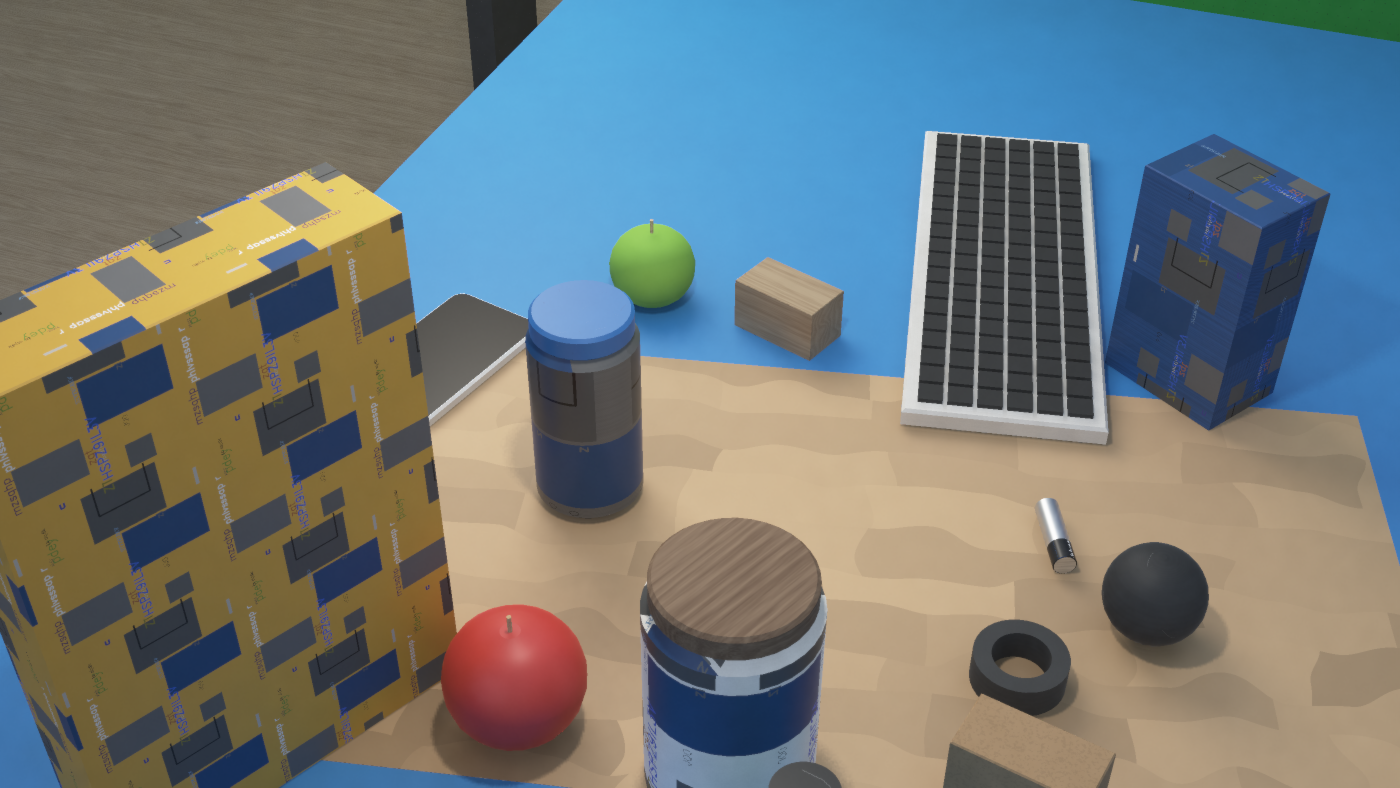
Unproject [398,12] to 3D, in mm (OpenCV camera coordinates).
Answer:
(-587, -742, 3179)

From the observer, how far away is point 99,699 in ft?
2.337

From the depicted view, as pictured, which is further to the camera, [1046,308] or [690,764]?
[1046,308]

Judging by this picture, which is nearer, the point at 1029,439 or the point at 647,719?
the point at 647,719

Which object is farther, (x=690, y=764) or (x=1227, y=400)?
(x=1227, y=400)

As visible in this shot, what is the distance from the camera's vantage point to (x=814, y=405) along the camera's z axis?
106.6 cm

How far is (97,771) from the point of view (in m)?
0.732

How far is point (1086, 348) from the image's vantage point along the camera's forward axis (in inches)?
42.80

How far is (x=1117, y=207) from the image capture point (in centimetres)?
125.4

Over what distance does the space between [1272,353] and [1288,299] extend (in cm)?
4.2

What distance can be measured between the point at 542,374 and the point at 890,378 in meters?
0.276

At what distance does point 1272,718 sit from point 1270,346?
0.272 metres

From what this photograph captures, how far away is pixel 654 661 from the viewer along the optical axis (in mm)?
746

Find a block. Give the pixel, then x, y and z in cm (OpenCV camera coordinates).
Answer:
(788, 308), at (5.9, -5.7, 109.0)

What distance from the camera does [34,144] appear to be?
278.5cm

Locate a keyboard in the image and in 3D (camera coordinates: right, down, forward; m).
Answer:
(1006, 292), at (0.214, -0.071, 1.142)

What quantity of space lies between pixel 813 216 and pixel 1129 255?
277 millimetres

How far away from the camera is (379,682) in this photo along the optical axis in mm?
845

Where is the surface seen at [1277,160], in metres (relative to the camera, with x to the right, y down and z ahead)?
(0.463, -0.187, 1.309)
